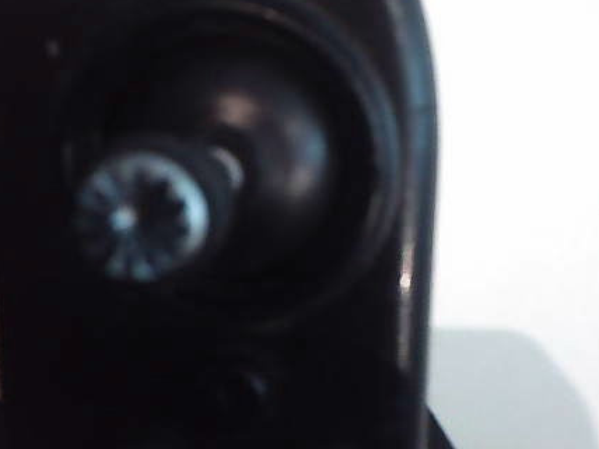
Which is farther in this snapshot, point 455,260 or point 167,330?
point 455,260

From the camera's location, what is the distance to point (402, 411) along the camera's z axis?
0.215 ft

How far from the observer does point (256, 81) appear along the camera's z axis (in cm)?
6.0

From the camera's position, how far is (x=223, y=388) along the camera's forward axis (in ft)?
0.217

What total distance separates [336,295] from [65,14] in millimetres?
38

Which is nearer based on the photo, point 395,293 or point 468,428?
point 395,293

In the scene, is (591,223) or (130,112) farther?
(591,223)

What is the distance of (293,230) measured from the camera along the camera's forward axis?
62 mm

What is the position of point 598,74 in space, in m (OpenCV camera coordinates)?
(0.045, -0.023, 0.093)

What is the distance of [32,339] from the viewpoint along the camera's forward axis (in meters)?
0.070

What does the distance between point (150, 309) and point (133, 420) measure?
0.013 metres

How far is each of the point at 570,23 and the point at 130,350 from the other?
7.5 centimetres

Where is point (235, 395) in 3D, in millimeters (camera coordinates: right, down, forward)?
(-6, 17, 66)

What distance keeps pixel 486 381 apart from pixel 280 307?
0.211ft

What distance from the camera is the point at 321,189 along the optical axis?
6.1cm

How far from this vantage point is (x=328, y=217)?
6.2 centimetres

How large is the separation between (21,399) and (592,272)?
8.6cm

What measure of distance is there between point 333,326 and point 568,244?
58 mm

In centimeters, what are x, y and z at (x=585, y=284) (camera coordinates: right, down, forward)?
(4.8, 1.0, 10.6)

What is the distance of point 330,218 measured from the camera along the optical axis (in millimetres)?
62

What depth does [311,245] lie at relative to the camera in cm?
6.2
